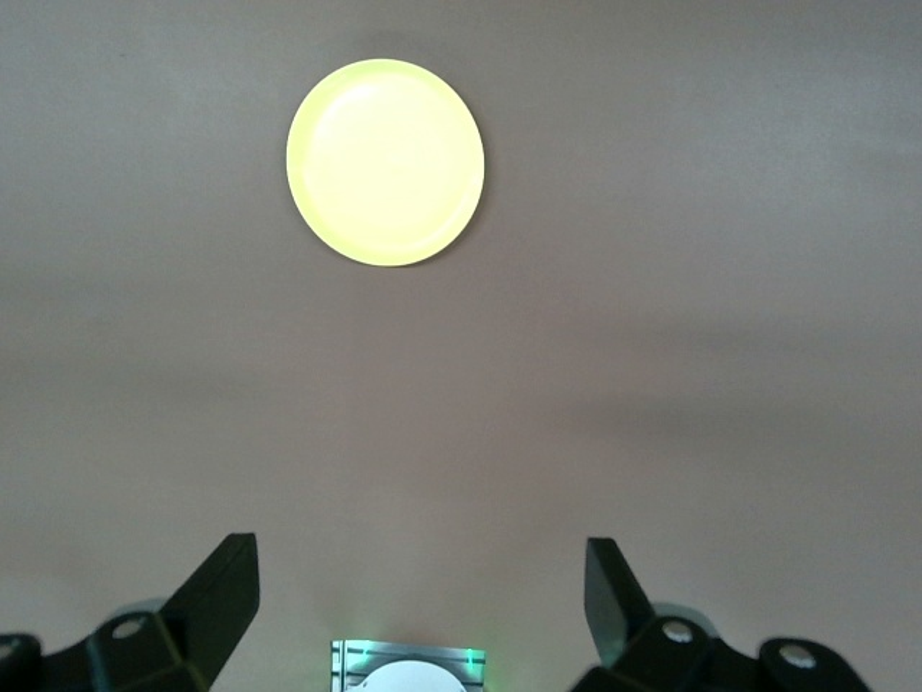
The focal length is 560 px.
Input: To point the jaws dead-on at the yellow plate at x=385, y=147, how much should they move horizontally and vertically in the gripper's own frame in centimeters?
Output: Adjust 6.1 cm left and 20.6 cm up.
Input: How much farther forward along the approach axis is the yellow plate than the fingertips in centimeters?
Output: Approximately 39.1 cm.
